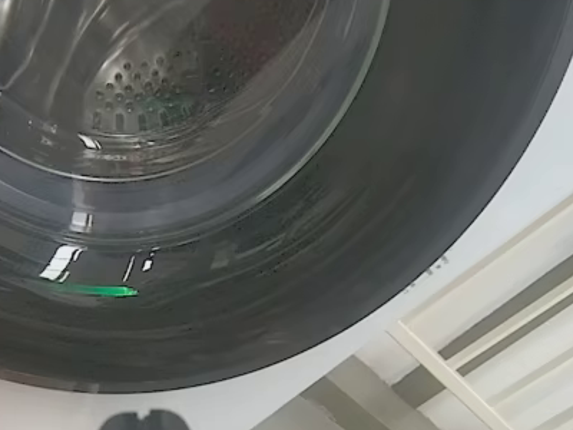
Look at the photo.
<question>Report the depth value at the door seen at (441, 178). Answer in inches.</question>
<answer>17 in.</answer>
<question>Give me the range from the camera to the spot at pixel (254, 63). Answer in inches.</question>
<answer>17 in.</answer>
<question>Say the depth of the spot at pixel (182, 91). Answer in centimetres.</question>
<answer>44 cm.</answer>
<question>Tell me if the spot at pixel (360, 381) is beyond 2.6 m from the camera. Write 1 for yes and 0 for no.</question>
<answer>0</answer>
